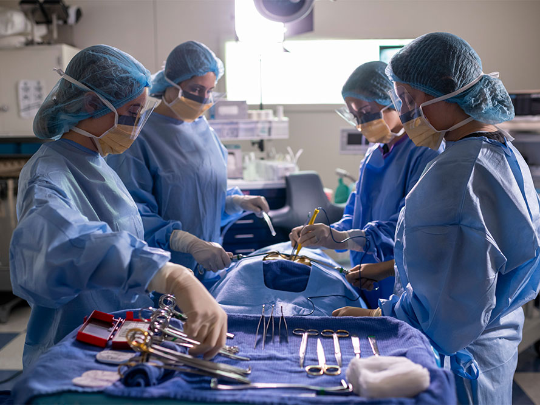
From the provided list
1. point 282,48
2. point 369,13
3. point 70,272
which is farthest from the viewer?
point 369,13

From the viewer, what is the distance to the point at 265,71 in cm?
438

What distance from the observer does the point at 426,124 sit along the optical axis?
1.34 metres

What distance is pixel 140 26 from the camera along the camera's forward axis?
412 centimetres

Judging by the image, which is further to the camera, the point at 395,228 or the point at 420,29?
the point at 420,29

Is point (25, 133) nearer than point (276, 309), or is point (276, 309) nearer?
point (276, 309)

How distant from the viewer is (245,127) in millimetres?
3172

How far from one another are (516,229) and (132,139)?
1.03 metres

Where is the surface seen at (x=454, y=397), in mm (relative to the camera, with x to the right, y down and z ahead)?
(320, 337, 880)

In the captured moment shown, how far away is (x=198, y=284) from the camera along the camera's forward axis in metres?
1.03

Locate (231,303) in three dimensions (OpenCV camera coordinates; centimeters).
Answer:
(-12, 33, 164)

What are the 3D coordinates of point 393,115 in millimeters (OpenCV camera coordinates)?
(451, -317, 1857)

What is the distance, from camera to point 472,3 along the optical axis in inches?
161

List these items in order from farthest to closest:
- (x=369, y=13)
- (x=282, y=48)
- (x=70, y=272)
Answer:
(x=369, y=13) > (x=282, y=48) > (x=70, y=272)

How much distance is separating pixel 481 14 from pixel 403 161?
298 cm

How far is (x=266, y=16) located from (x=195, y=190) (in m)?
1.22

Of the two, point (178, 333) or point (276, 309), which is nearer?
point (178, 333)

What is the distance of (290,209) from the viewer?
9.49 feet

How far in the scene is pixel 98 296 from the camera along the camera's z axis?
132cm

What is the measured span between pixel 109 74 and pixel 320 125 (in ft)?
10.1

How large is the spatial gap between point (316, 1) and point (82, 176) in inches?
130

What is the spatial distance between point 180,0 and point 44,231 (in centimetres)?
353

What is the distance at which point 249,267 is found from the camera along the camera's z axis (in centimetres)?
178
